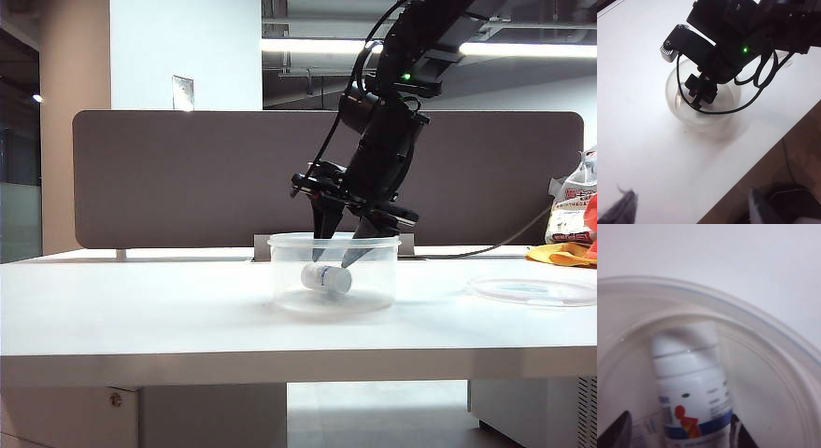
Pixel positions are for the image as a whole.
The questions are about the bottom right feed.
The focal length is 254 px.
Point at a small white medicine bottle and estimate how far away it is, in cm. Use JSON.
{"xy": [688, 388], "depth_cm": 10.1}
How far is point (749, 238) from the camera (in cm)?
13.6
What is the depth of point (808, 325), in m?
0.128
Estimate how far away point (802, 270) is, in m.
0.129
